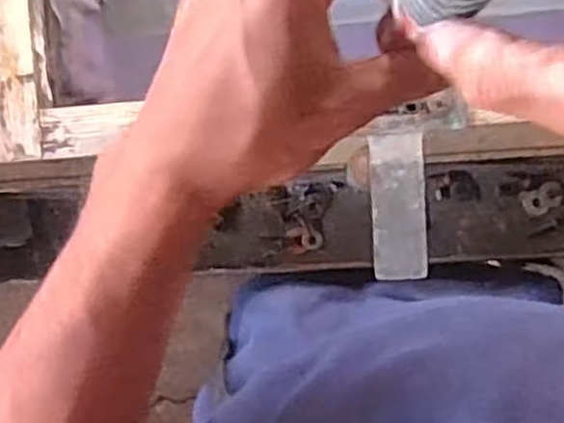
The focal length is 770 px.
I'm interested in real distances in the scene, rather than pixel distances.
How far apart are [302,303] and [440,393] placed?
162mm

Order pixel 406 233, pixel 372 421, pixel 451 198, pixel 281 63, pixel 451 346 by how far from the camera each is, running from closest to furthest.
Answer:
pixel 281 63
pixel 372 421
pixel 451 346
pixel 406 233
pixel 451 198

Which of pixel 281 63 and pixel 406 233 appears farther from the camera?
pixel 406 233

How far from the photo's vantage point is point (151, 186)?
0.903 ft

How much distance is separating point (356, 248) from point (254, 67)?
0.904ft

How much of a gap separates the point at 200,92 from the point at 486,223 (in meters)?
0.304

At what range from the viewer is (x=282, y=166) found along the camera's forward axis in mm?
278

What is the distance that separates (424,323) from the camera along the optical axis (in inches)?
14.99

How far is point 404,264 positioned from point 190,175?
0.217 metres

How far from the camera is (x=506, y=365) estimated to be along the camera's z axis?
1.070 ft

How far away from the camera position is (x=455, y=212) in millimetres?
518

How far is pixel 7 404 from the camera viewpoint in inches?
11.56

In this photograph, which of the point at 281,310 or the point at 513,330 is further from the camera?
the point at 281,310

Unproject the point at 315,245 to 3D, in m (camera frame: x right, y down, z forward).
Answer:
(0.022, 0.023, 0.520)

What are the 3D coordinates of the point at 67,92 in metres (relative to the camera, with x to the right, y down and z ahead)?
(-0.141, -0.079, 0.501)

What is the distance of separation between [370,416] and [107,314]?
0.119 meters

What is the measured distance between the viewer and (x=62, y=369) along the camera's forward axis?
28.7 cm

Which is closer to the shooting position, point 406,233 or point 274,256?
point 406,233

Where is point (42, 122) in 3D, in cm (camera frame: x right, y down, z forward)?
(-14.7, -5.5, 46.9)

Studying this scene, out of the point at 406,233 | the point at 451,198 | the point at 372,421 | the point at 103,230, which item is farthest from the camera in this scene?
the point at 451,198

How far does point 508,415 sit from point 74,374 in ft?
0.539

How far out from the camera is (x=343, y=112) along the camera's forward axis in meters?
0.276

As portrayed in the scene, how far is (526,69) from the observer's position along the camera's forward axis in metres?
0.215
